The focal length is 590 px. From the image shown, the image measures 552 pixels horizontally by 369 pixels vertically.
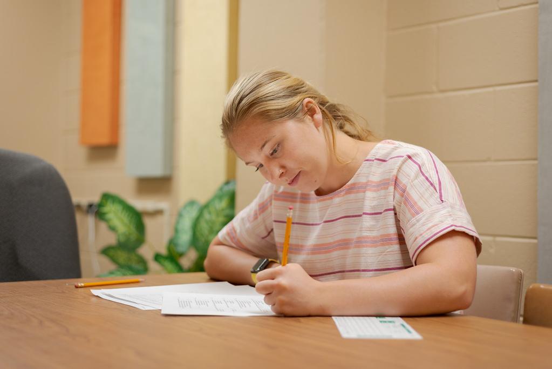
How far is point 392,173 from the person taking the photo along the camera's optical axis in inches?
53.7

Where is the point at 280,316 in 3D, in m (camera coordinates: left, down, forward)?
(-0.01, 0.23, 1.02)

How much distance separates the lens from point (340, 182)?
1.50 meters

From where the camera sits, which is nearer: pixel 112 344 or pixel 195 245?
pixel 112 344

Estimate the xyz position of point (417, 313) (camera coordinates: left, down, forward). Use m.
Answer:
(-0.25, 0.23, 1.04)

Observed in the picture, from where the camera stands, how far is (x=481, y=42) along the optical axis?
6.67ft

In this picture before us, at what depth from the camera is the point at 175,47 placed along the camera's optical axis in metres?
3.29

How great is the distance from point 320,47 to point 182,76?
44.9 inches

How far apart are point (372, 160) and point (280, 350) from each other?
760 millimetres

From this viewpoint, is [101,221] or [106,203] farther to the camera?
[101,221]

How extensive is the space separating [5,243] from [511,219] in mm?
1569

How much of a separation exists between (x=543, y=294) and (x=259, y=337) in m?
0.63

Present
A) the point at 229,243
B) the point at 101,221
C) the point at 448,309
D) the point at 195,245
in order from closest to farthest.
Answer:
the point at 448,309 < the point at 229,243 < the point at 195,245 < the point at 101,221

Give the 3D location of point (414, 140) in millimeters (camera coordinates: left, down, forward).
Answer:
(-525, -168, 2230)

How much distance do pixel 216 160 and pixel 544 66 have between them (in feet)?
5.20

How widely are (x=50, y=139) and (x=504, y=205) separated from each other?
10.4ft

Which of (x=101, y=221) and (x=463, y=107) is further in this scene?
(x=101, y=221)

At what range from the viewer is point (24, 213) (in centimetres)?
167

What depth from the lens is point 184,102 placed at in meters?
3.04

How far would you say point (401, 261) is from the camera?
1359 millimetres

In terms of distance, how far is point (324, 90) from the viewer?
2.19m

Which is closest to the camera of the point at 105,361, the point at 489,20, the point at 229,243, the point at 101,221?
the point at 105,361

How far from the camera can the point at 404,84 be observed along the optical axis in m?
2.27
